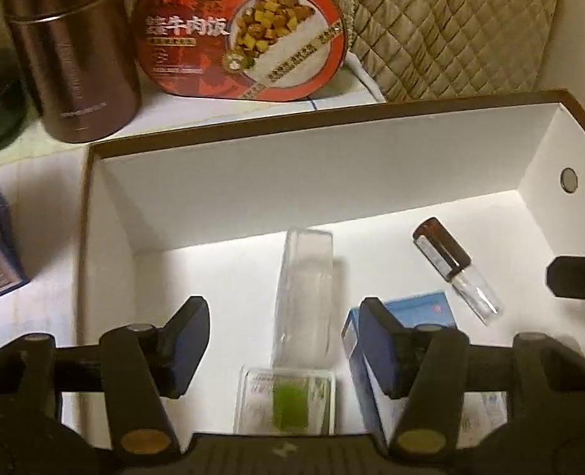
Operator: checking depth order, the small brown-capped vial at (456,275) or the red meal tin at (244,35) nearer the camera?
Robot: the small brown-capped vial
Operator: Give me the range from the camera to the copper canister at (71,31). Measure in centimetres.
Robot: 33.5 centimetres
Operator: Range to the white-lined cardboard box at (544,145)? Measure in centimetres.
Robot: 34.4 centimetres
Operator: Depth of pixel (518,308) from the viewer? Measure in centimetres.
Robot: 33.2 centimetres
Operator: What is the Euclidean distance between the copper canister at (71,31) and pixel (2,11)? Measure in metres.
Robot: 0.068 metres
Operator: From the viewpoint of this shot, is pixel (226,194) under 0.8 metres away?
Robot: yes
